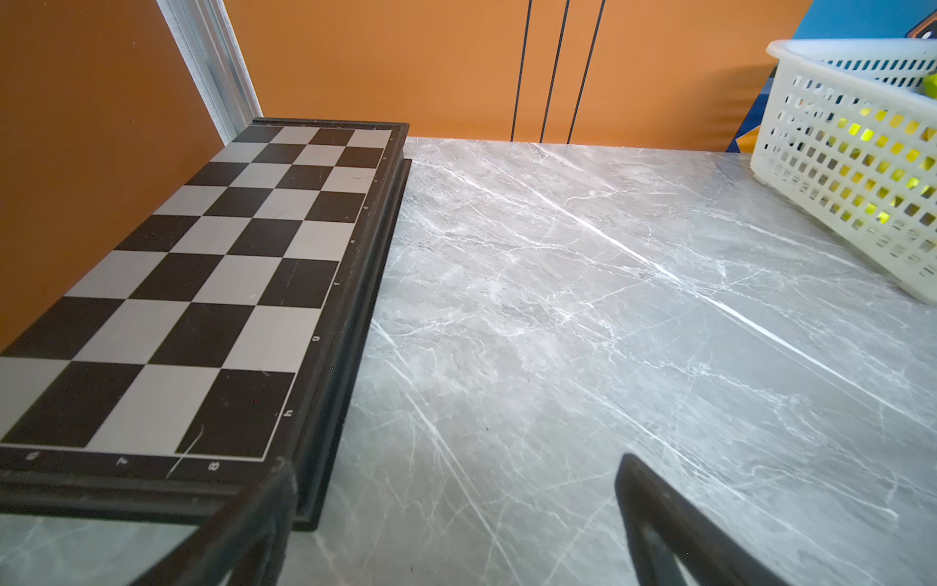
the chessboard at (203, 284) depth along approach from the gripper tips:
10.4 centimeters.
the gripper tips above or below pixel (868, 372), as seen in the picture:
Below.
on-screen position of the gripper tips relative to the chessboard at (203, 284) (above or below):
Below.
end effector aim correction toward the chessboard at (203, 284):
14.4 centimeters left; 0.6 centimeters up.
